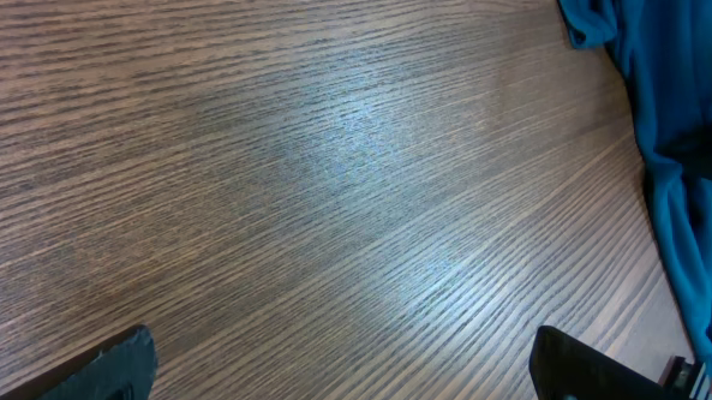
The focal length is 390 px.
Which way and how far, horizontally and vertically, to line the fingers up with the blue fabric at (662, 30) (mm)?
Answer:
257 right / 63 up
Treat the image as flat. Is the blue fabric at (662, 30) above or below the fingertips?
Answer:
above
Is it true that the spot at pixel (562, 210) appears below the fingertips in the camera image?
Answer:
no
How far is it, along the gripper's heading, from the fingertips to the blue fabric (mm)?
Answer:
275
